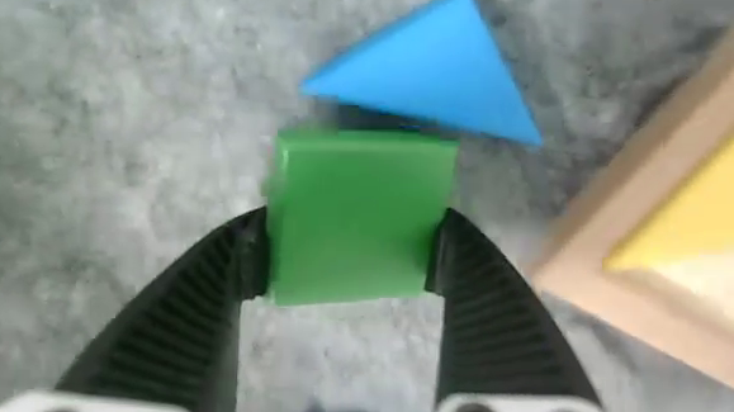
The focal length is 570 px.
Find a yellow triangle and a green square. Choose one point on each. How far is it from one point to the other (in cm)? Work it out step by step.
Yellow triangle: at (700, 221), depth ≈ 11.4 cm
Green square: at (356, 198), depth ≈ 10.9 cm
Offset across the image ≈ 6.8 cm
Depth offset = 11.4 − 10.9 = 0.5 cm
Distance = √(offset across the image² + depth offset²) = √(6.8² + 0.5²) = 6.8 cm
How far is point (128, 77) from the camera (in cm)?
11.8
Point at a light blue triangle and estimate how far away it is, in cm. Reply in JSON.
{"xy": [432, 66], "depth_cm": 10.8}
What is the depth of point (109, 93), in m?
0.120
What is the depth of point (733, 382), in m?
0.135
